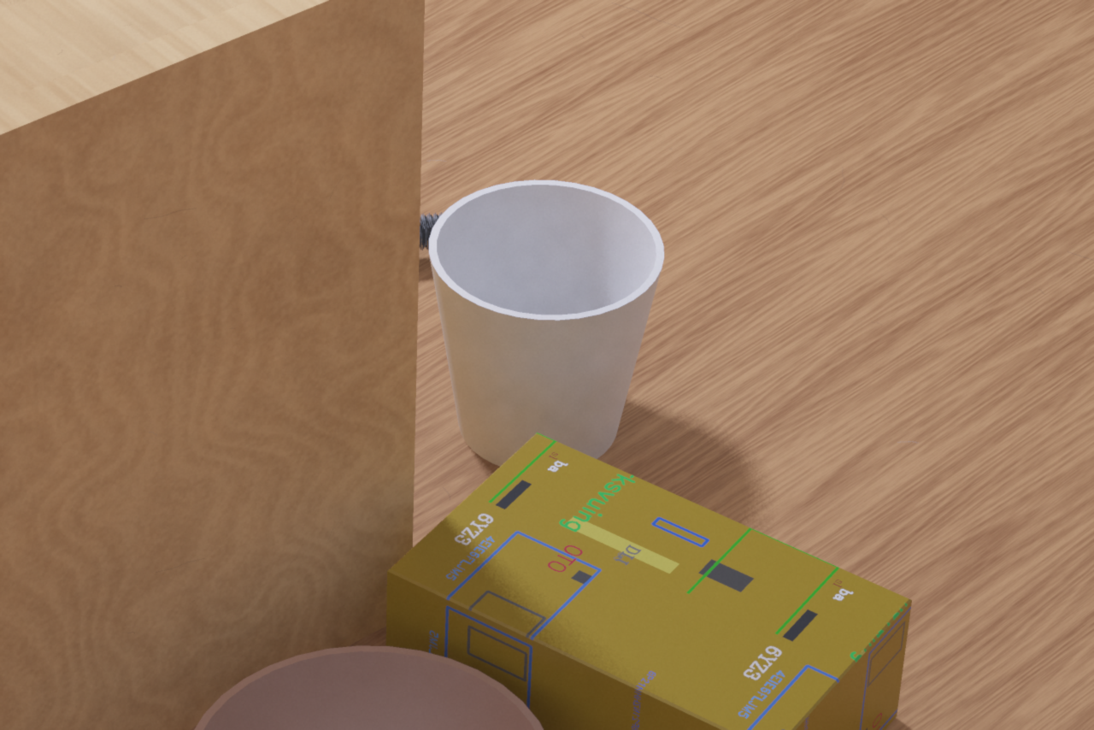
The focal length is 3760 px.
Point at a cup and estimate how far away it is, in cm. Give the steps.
Location: (543, 273)
Edges: (540, 180), (561, 442)
Size in pixels = √((561 - 540)² + (442 - 180)²) = 263 px
Real size ≈ 10.5 cm
Depth = focal length × real size / size in pixels = 3760 × 10.5 / 263 = 150.1 cm
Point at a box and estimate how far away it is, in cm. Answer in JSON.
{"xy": [644, 608], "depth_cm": 132.7}
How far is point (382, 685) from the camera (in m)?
1.334
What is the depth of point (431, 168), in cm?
163.4
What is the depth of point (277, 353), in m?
1.281
